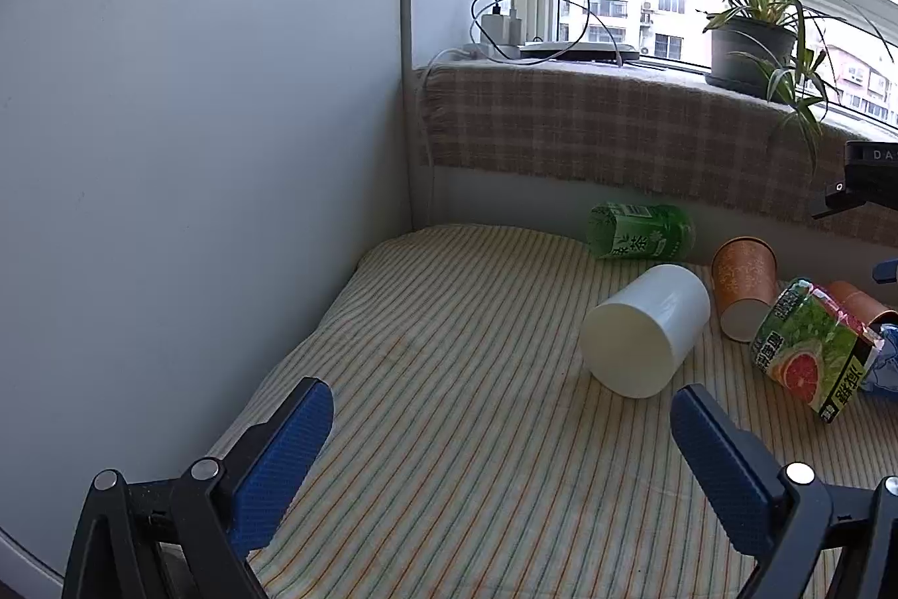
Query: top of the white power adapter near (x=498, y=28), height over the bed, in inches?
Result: 10.2
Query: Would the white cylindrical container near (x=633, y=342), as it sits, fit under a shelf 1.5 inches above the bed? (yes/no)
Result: No.
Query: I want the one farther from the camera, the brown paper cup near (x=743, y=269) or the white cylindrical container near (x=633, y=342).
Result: brown paper cup
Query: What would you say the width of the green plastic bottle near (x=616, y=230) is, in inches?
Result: 2.2
